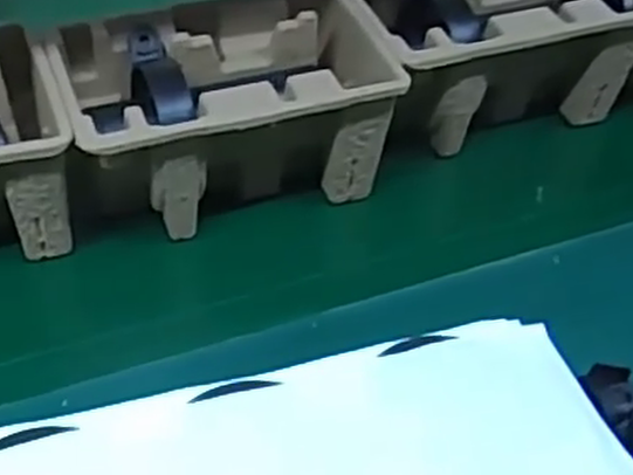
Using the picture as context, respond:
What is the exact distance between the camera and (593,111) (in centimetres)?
76.8

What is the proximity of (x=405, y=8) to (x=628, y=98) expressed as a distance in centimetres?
21.9

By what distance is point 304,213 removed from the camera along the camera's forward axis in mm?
688

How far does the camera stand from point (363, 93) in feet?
1.950

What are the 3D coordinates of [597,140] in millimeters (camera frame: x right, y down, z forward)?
(239, -81, 797)

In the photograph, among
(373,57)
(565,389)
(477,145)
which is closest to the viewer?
(565,389)

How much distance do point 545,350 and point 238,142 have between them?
27.8 centimetres

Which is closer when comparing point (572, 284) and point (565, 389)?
point (565, 389)

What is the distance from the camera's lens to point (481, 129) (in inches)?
30.23

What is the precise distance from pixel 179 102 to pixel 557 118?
1.132 ft

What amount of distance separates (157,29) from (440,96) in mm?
213

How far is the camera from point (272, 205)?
68.1 cm

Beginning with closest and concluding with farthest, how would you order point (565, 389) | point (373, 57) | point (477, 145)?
point (565, 389), point (373, 57), point (477, 145)

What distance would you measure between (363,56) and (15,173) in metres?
0.257

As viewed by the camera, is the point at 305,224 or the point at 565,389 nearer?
the point at 565,389

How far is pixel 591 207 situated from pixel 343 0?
0.302 meters

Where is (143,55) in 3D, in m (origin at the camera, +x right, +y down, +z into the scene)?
(-0.125, -0.129, 0.641)

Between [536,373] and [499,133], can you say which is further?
[499,133]

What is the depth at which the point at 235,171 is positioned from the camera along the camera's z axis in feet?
2.158

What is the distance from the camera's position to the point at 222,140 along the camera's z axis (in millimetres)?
635

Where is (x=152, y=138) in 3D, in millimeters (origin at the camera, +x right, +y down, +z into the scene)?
(-103, -61, 557)

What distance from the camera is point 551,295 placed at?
0.644 metres

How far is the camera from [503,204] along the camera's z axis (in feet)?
2.581
